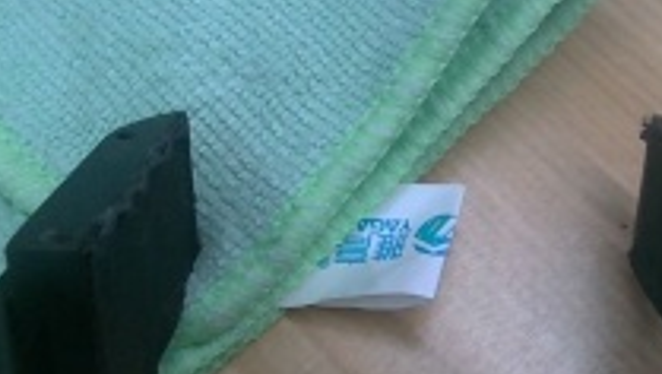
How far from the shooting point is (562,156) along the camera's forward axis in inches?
4.38

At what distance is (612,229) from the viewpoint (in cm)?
10.6

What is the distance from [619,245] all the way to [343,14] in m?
0.055

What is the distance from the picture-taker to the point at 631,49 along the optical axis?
118mm

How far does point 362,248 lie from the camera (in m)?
0.090

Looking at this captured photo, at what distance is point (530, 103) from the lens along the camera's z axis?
0.379 ft

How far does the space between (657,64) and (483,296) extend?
0.172 ft

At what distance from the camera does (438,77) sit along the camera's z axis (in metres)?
0.091

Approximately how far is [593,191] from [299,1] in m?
0.055

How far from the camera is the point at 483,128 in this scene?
4.45 inches

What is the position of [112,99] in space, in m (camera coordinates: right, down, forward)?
(-0.031, -0.013, 0.100)

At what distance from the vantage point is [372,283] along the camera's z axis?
0.092 m

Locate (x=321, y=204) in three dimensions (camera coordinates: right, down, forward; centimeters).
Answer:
(-0.1, 0.2, 8.9)

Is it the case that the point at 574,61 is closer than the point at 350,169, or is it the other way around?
the point at 350,169

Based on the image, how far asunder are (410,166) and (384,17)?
0.021m

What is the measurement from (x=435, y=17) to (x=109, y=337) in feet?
0.180

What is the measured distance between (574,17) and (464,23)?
0.064 ft

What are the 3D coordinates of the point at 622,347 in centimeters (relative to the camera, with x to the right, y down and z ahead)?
(4.2, 2.3, 9.9)

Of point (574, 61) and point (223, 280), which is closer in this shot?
point (223, 280)

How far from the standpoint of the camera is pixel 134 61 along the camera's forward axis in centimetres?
10.1

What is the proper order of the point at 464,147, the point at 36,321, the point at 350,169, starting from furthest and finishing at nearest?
the point at 464,147 → the point at 350,169 → the point at 36,321

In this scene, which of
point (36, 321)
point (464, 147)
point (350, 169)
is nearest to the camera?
point (36, 321)
